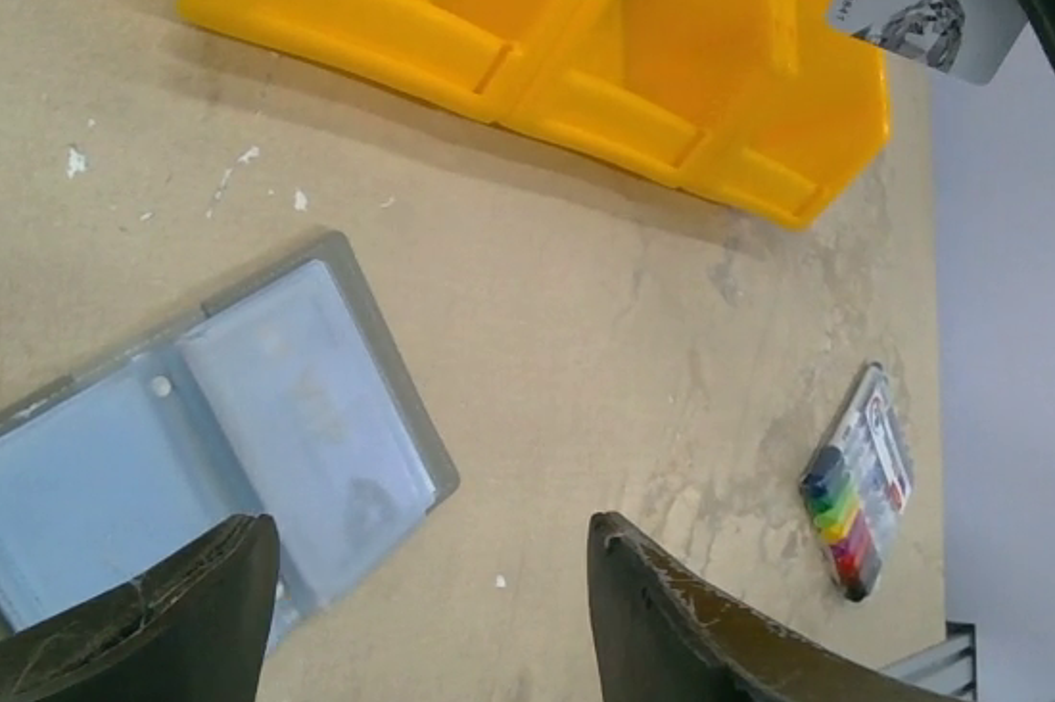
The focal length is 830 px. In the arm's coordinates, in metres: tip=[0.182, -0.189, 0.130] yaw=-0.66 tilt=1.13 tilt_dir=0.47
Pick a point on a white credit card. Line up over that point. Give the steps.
White credit card: at (925, 2)
Going straight down, the gripper lands at: (157, 518)
Error right in the image: about 0.153 m
Error up in the image: about 0.152 m
Image right, in the arm's axes = (cos(yaw), sin(yaw)) = (cos(-0.66), sin(-0.66)) = (0.790, -0.613)
Image up, in the arm's axes = (-sin(yaw), cos(yaw)) = (0.613, 0.790)
Move = error right * image right + error up * image up = 0.153 * (0.790, -0.613) + 0.152 * (0.613, 0.790) = (0.214, 0.026) m
Goal = tip + move = (0.182, -0.189) + (0.214, 0.026) = (0.396, -0.163) m
Distance to move = sqrt(0.214^2 + 0.026^2) = 0.216 m
Lined up before the move (within 0.02 m)? 0.216 >= 0.02, so no
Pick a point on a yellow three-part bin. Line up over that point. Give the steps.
Yellow three-part bin: at (637, 41)
Going straight down, the gripper lands at: (157, 518)
Error right in the image: about 0.205 m
Error up in the image: about 0.220 m
Image right, in the arm's axes = (cos(yaw), sin(yaw)) = (cos(-0.66), sin(-0.66)) = (0.790, -0.613)
Image up, in the arm's axes = (-sin(yaw), cos(yaw)) = (0.613, 0.790)
Move = error right * image right + error up * image up = 0.205 * (0.790, -0.613) + 0.220 * (0.613, 0.790) = (0.297, 0.048) m
Goal = tip + move = (0.182, -0.189) + (0.297, 0.048) = (0.479, -0.141) m
Distance to move = sqrt(0.297^2 + 0.048^2) = 0.301 m
Lined up before the move (within 0.02 m)? 0.301 >= 0.02, so no
